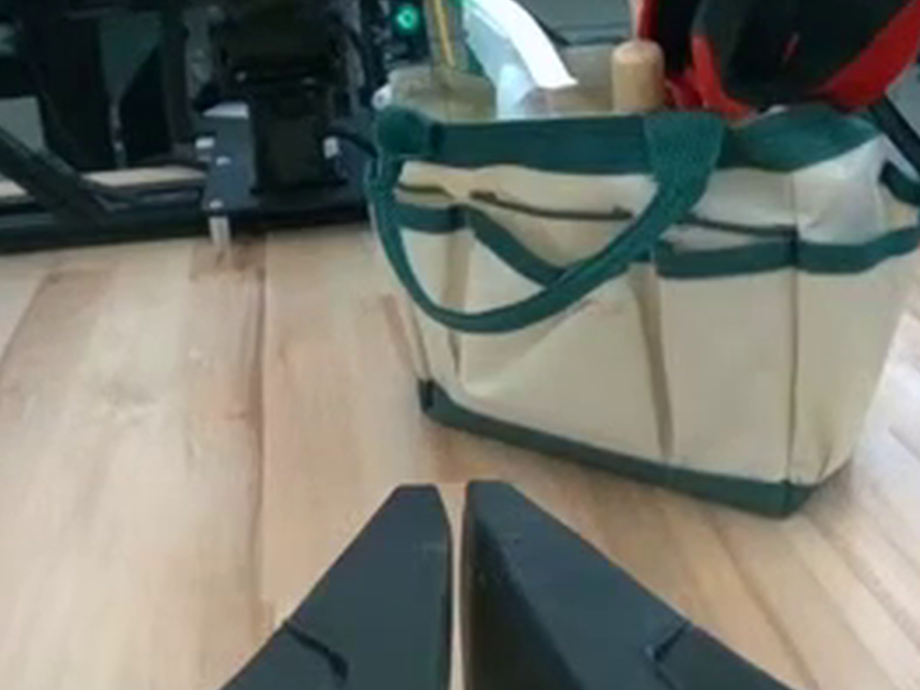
**Question:** In terms of actual size, which is smaller: the glove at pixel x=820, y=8 or the bag at pixel x=648, y=260?
**Answer:** glove

**Question:** Move the glove, not the camera: which way, horizontally, gets it centred in the image?
**Answer:** left

**Question:** Up or down in the image: which way must the glove move to reach the bag at pixel x=648, y=260?
**Answer:** down

